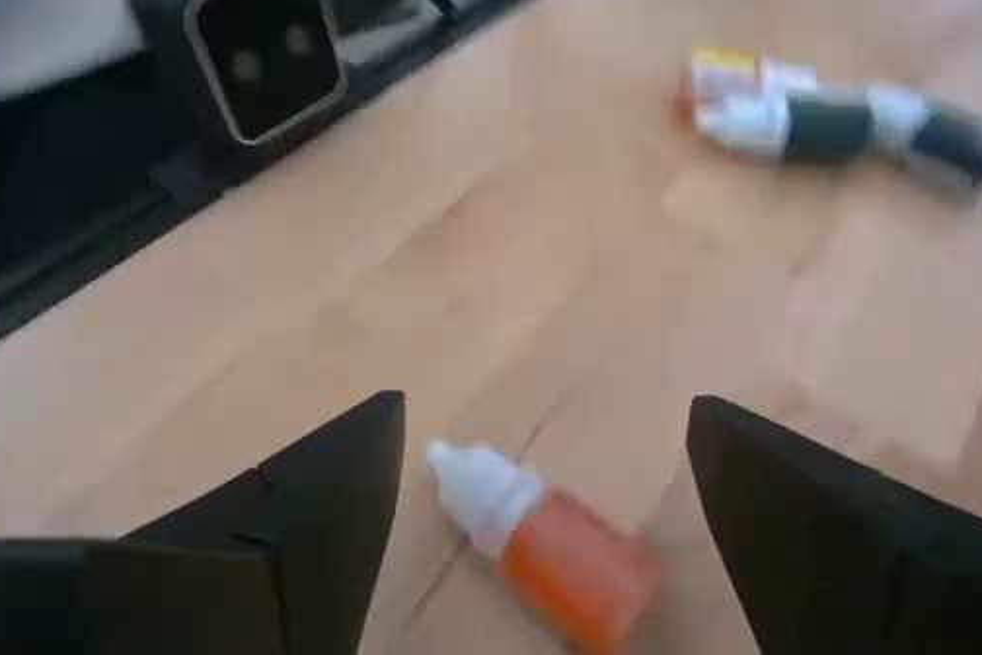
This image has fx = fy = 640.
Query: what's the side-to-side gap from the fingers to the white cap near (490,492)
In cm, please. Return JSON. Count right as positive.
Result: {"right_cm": -1.2}
